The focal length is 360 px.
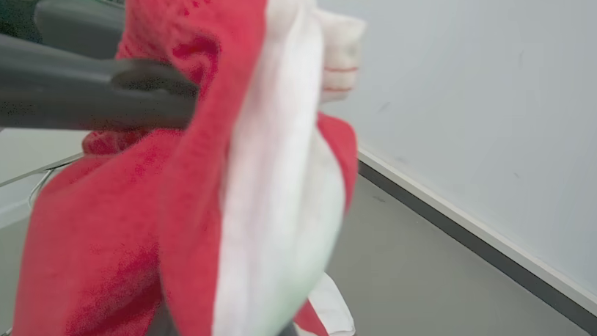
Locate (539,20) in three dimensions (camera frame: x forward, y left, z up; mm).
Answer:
(587, -343, 211)

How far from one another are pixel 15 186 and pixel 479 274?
3.150 feet

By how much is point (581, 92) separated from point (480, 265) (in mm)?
363

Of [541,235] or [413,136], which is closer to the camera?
[541,235]

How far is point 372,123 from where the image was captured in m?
0.92

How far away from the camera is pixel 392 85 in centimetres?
83.4

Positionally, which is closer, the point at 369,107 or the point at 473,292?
the point at 473,292

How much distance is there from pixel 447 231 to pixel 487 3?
1.458 ft

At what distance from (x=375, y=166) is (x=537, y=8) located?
1.471ft

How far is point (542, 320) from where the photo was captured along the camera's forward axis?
2.224 ft

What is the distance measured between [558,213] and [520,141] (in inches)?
5.19

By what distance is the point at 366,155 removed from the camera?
0.94 m

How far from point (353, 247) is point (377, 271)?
0.07 meters

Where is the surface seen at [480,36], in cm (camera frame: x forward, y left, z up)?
(66.0, -29.5, 21.5)

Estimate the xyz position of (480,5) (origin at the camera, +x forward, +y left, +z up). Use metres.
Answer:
(0.642, -0.287, 0.259)

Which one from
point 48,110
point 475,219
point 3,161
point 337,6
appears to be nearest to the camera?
point 48,110

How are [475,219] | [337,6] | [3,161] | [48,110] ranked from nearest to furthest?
[48,110] → [3,161] → [475,219] → [337,6]

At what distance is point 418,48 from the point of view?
0.76 m

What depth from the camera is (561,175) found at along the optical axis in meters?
0.63

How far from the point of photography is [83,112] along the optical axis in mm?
66

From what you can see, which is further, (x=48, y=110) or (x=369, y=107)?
(x=369, y=107)

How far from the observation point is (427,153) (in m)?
0.82

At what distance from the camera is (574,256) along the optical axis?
2.133 feet
